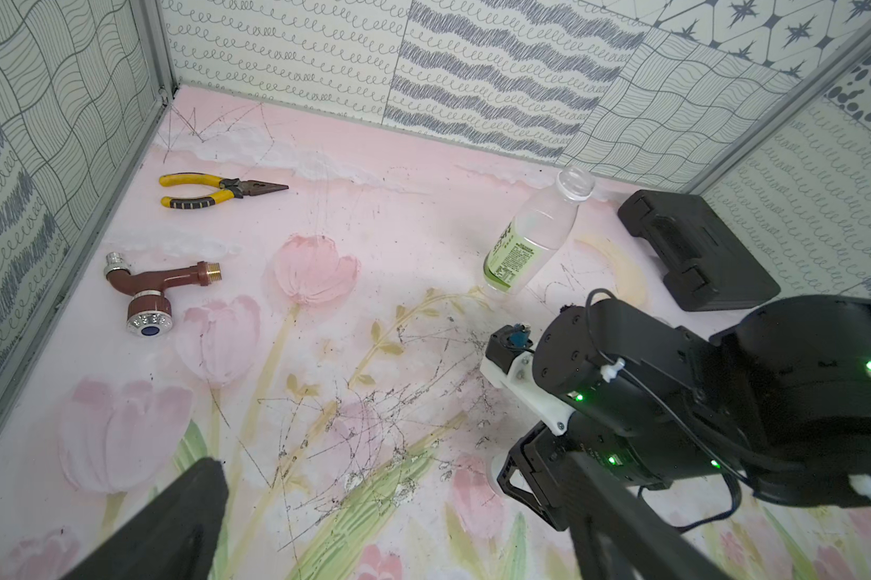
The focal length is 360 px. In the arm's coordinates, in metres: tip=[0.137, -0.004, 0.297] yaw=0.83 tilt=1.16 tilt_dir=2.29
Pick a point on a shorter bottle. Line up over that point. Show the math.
Shorter bottle: pixel (534, 235)
Spot straight below the gripper: (313, 548)
Offset right in the image ≈ 0.213 m
Offset up in the image ≈ 0.279 m
Image right, in the arm's axes = (cos(yaw), sin(yaw)) = (cos(0.83), sin(0.83)) = (0.675, 0.738)
Image up, in the arm's axes = (-sin(yaw), cos(yaw)) = (-0.738, 0.675)
Move = offset right * image right + offset up * image up = 0.213 * (0.675, 0.738) + 0.279 * (-0.738, 0.675) = (-0.062, 0.346) m
Target = tip + move = (0.137, -0.004) + (-0.062, 0.346) = (0.075, 0.342) m
Length of the move = sqrt((-0.062)^2 + 0.346^2) = 0.352 m
Lined up before the move (within 0.02 m)? 0.352 >= 0.02, so no
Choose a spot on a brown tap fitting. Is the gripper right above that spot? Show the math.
Brown tap fitting: pixel (147, 321)
Spot straight below the gripper: (313, 548)
Offset right in the image ≈ -0.187 m
Offset up in the image ≈ 0.165 m
Image right, in the arm's axes = (cos(yaw), sin(yaw)) = (cos(0.83), sin(0.83)) = (0.675, 0.738)
Image up, in the arm's axes = (-sin(yaw), cos(yaw)) = (-0.738, 0.675)
Move = offset right * image right + offset up * image up = -0.187 * (0.675, 0.738) + 0.165 * (-0.738, 0.675) = (-0.248, -0.027) m
Target = tip + move = (0.137, -0.004) + (-0.248, -0.027) = (-0.111, -0.031) m
Length of the move = sqrt((-0.248)^2 + (-0.027)^2) = 0.249 m
Lined up (within 0.02 m)? 0.249 >= 0.02, so no
